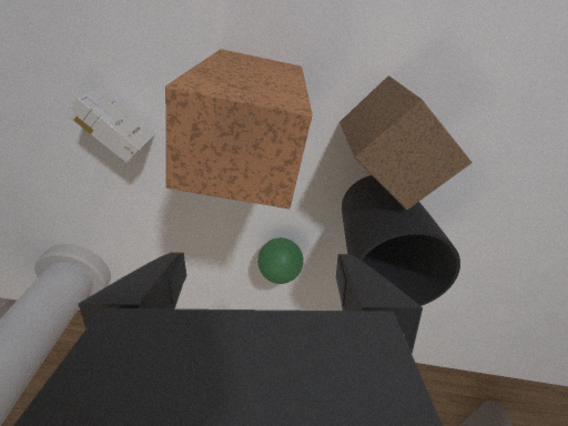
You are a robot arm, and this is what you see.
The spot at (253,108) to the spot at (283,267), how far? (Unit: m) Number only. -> 0.237
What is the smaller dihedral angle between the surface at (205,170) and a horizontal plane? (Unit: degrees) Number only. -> 0
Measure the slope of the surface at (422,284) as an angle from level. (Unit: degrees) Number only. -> 88
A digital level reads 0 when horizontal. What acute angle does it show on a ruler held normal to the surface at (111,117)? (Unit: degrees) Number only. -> 1
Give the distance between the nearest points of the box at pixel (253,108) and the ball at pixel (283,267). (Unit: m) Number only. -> 0.130
